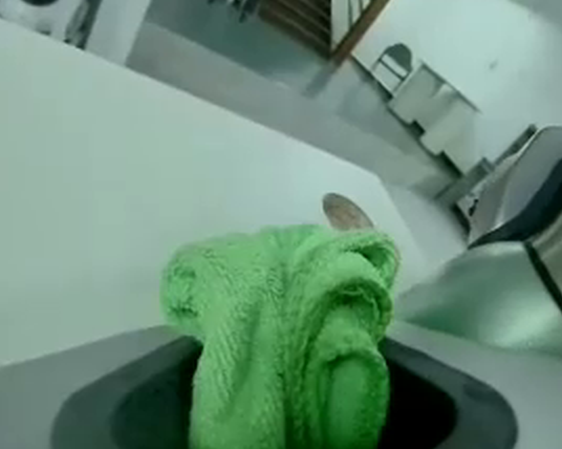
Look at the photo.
<question>What's the additional depth of point (462, 43) compared with point (382, 147)?
A. 0.4 m B. 0.2 m C. 0.1 m D. 0.8 m</question>
<answer>D</answer>
<question>Please determine how far apart point (382, 147) and point (162, 191) are.
A. 2.7 m B. 5.1 m</question>
<answer>A</answer>
<question>Tell me how far into the scene point (539, 19) sits, measured from the camera.
A. 1.3 m B. 5.1 m C. 2.6 m D. 0.7 m</question>
<answer>C</answer>
<question>What distance separates point (133, 91) from the camera?
A. 0.1 m B. 0.2 m</question>
<answer>B</answer>
<question>Please determine how far apart point (206, 66) and point (462, 43) are.
A. 3.6 m B. 0.9 m C. 1.8 m D. 7.2 m</question>
<answer>A</answer>
<question>What's the depth to point (206, 66)?
A. 1.7 m B. 0.9 m</question>
<answer>A</answer>
<question>How far does point (105, 3) lie from the point of view of this shot?
A. 1.1 m B. 0.6 m</question>
<answer>A</answer>
